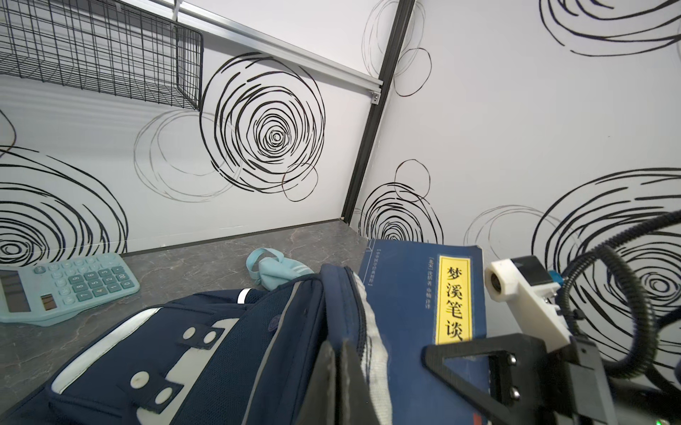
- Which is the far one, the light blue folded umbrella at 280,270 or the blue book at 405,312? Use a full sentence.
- Between the blue book at 405,312 and the light blue folded umbrella at 280,270, the one that lies farther from the camera is the light blue folded umbrella.
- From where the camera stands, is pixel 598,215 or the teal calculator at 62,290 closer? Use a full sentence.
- Of pixel 598,215 and the teal calculator at 62,290, the camera is closer to the teal calculator at 62,290.
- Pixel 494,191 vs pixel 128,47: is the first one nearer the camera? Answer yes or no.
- No
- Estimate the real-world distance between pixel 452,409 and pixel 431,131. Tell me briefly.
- The distance from pixel 452,409 to pixel 431,131 is 60.3 cm.
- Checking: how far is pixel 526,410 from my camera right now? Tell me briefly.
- From the lens, pixel 526,410 is about 16.5 cm away.
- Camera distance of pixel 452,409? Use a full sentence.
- Seen from the camera, pixel 452,409 lies at a depth of 18.3 cm.
